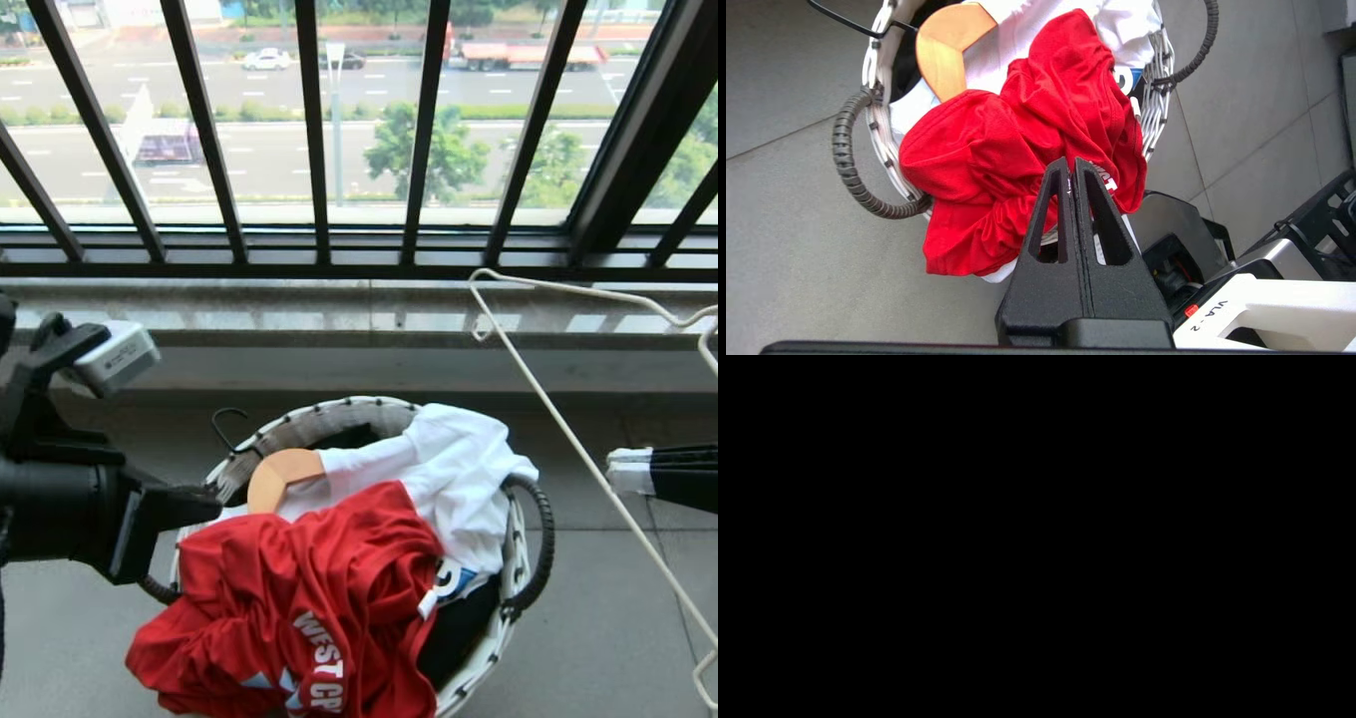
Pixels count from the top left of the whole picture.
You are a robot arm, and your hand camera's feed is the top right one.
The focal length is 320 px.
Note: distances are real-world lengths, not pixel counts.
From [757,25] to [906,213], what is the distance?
0.479 metres

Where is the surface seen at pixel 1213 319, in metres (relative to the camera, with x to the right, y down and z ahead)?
(0.212, 0.169, 0.383)

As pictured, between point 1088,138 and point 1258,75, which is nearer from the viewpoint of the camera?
point 1088,138

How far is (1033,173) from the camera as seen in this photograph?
29.4 cm

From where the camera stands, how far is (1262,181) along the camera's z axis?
1.091 meters

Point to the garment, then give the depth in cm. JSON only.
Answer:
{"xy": [982, 148], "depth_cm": 28.8}

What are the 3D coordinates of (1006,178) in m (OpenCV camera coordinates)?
(-0.031, -0.002, 0.306)

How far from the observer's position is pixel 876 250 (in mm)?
627

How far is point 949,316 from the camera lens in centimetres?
70.3

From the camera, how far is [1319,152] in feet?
3.988

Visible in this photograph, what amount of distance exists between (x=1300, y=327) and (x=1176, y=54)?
746 mm

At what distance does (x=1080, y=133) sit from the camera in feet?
0.980

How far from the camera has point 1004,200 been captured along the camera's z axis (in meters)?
0.315

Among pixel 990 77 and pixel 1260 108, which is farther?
pixel 1260 108

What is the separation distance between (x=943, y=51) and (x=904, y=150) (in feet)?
0.354

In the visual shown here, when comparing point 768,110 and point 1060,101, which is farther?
point 768,110

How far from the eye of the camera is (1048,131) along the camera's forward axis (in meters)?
0.298

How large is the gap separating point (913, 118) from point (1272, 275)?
0.502 meters
